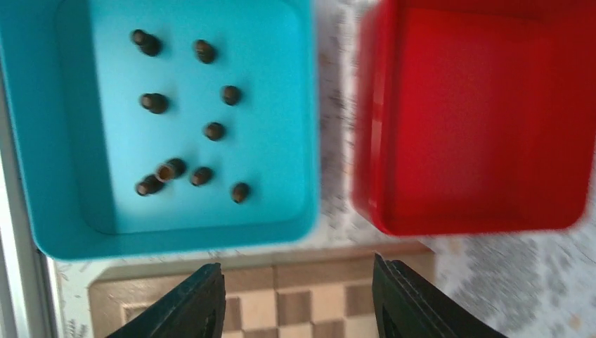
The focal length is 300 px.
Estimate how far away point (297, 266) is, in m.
0.246
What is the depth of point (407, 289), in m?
0.075
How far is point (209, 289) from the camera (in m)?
0.081
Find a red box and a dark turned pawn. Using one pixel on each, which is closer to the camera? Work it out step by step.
Red box: at (476, 113), depth ≈ 27.4 cm
Dark turned pawn: at (147, 42), depth ≈ 21.4 cm
Depths: 21.4 < 27.4
Closer: dark turned pawn
